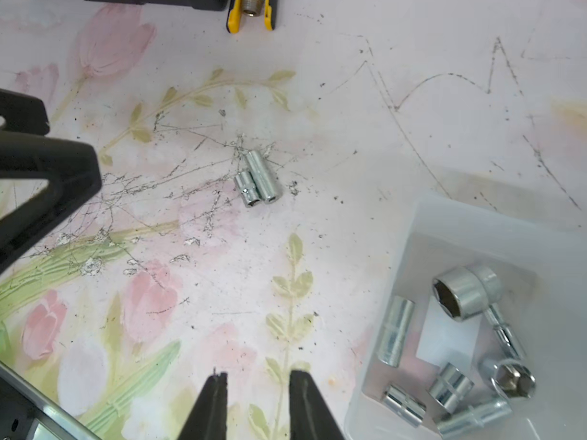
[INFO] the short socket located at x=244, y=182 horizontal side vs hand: left
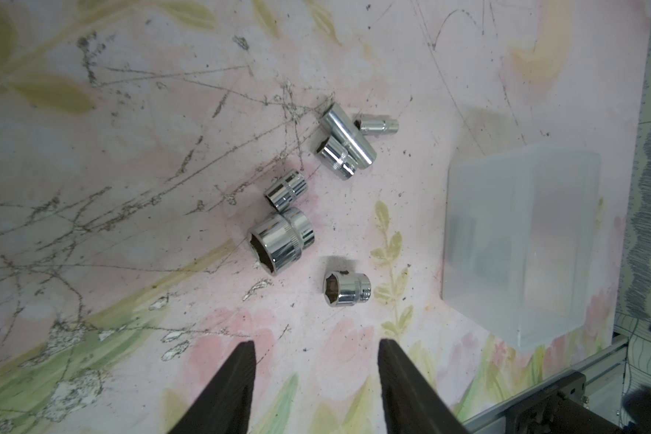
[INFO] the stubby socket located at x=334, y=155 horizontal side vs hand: right
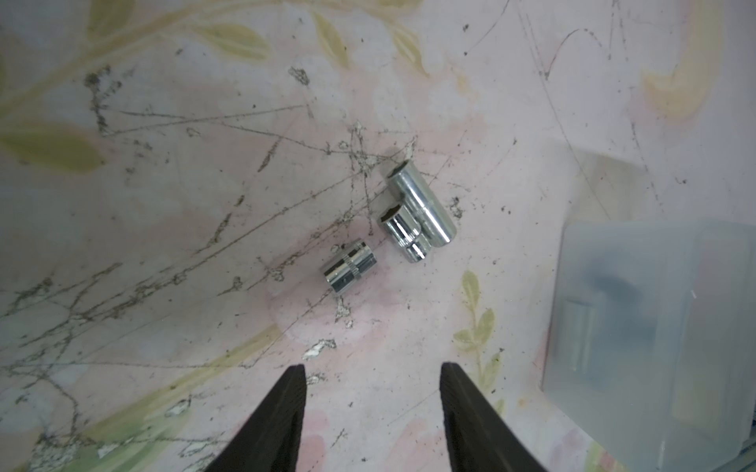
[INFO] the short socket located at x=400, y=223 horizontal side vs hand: right
